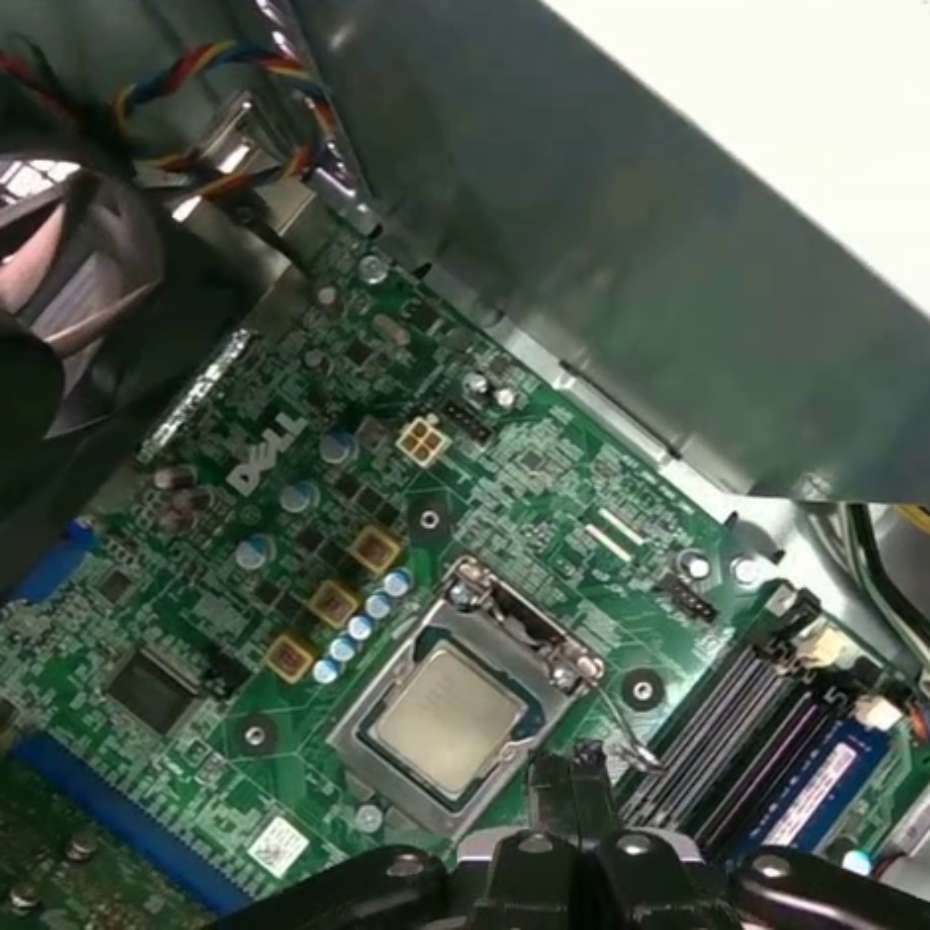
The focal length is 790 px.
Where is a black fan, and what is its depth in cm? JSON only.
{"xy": [30, 376], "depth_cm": 11.8}
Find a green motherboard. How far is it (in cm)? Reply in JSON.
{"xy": [369, 446], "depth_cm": 21.6}
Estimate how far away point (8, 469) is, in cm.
13.3
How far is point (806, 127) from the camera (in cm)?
7.7
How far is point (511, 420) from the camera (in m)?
0.219
